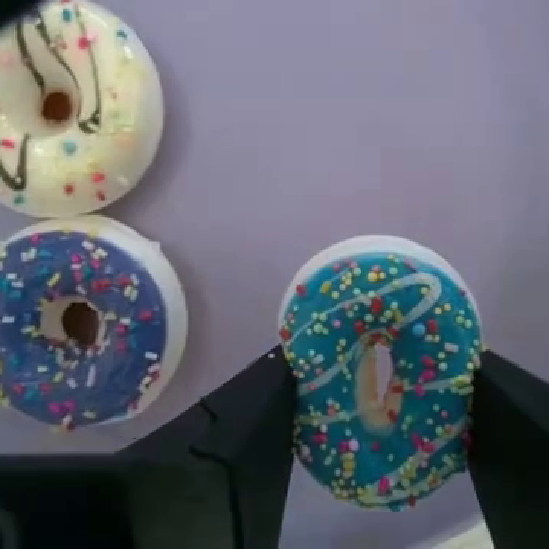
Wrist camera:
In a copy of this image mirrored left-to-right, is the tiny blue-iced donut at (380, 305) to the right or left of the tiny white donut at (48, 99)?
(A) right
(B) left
(B) left
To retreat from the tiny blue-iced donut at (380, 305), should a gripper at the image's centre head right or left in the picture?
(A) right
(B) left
(B) left
